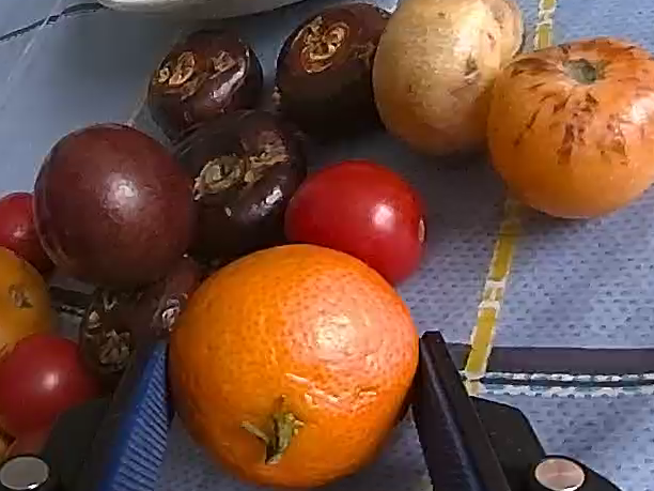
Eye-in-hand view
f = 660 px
Estimate how far from the lens the large orange at (293, 349) is. Report lengths in centimeters. Reply in plain English. Its depth is about 10.4 cm.
In the real world, how wide is the large orange at (293, 349) (centimeters)? Reply in plain English. Somewhere near 4.2 cm.
